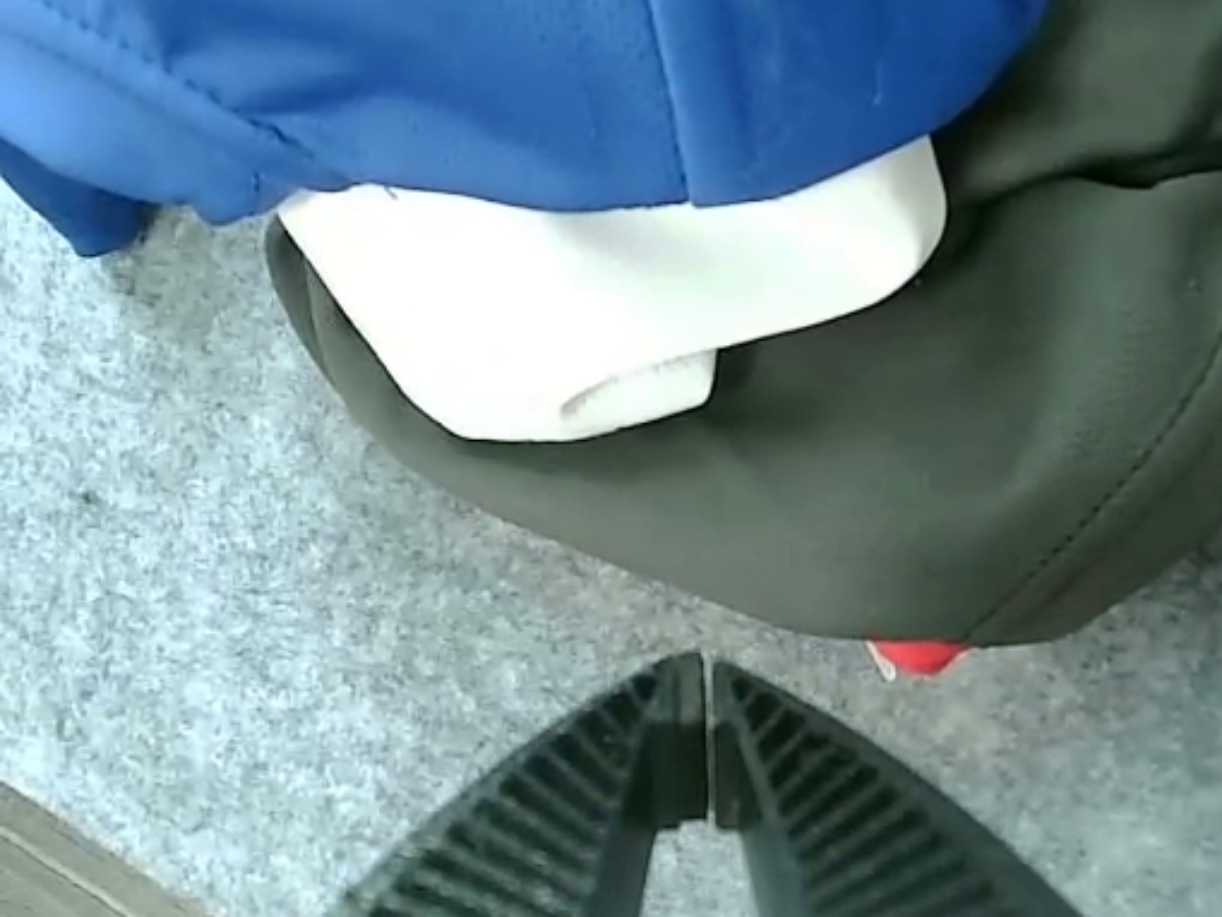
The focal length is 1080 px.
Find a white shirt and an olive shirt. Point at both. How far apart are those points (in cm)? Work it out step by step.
White shirt: pixel (603, 310), depth ≈ 15.0 cm
Olive shirt: pixel (1129, 382), depth ≈ 14.7 cm
Offset across the image ≈ 7.2 cm
Depth offset = 15.0 - 14.7 = 0.3 cm
Straight-line distance = √(offset across the image² + depth offset²) = √(7.2² + 0.3²) = 7.2 cm
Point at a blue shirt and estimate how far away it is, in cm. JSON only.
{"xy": [555, 46], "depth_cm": 11.6}
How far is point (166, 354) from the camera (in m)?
0.249
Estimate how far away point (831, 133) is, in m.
0.125
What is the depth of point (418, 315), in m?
0.156
